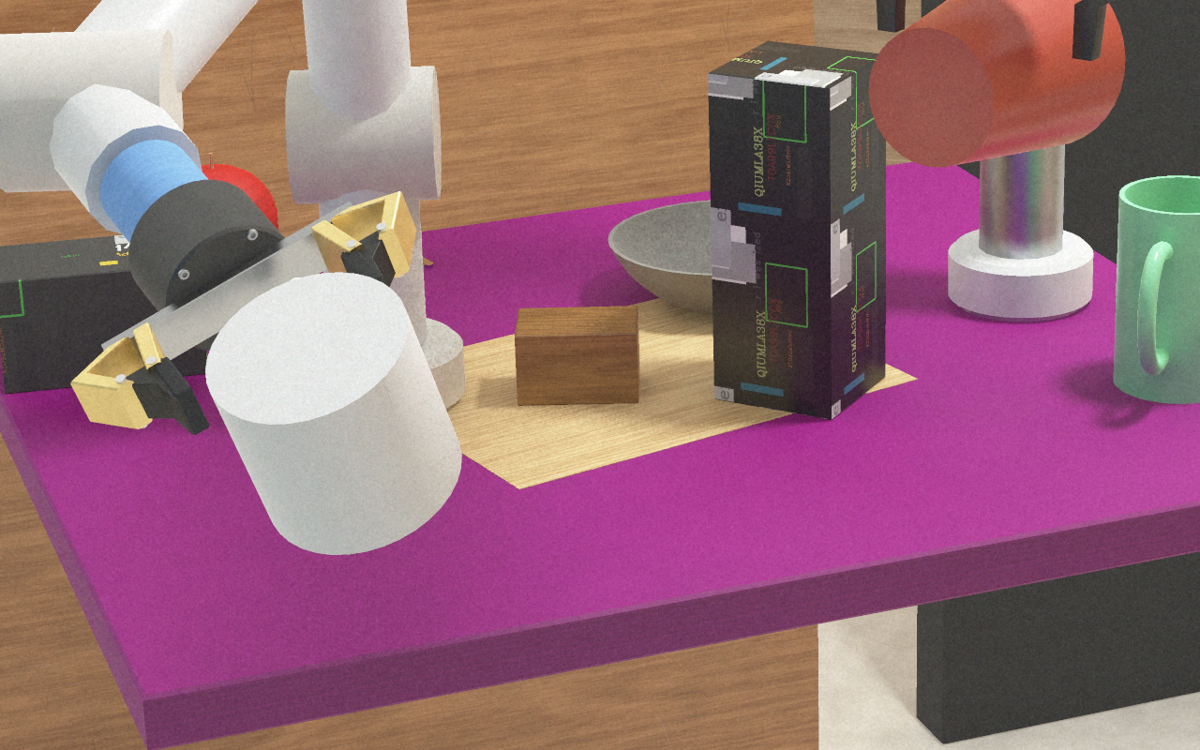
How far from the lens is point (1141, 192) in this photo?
5.695 ft

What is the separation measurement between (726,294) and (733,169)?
7.5cm

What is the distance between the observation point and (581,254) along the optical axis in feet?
6.53

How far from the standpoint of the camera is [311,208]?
90.16 inches

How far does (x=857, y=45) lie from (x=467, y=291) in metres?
2.45

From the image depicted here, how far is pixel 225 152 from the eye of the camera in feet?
7.39

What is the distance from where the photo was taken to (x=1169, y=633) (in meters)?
3.12

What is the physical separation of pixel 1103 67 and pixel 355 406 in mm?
400

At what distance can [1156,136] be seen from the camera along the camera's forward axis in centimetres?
291.6

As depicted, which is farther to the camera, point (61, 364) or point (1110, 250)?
point (1110, 250)

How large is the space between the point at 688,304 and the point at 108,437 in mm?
368

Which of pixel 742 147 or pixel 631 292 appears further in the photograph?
pixel 631 292

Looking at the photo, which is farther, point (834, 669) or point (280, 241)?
point (834, 669)

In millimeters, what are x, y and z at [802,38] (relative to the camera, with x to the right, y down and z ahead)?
(158, -263, 2381)

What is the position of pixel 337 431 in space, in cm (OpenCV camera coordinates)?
(-10.4, 2.2, 120.1)

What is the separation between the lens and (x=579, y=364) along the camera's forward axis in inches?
68.27

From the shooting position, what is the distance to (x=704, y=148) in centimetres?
238.4
